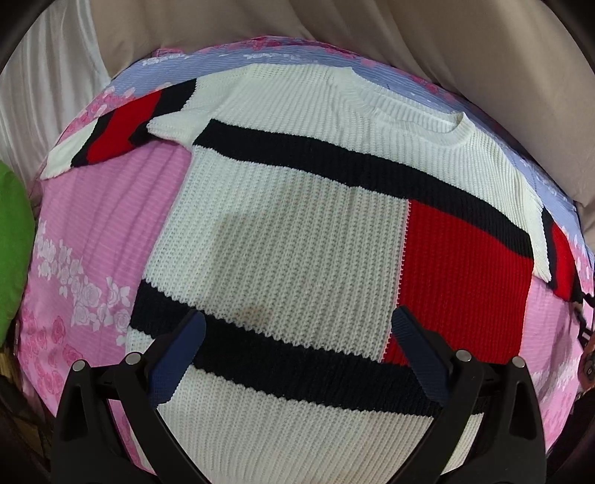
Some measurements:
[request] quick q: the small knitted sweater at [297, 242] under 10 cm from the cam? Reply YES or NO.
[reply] NO
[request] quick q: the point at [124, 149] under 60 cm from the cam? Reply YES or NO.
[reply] YES
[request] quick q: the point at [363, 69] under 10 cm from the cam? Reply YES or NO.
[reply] NO
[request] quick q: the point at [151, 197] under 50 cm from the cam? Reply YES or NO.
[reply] YES
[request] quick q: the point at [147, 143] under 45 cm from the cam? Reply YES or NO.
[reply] YES
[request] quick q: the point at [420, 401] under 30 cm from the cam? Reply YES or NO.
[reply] YES
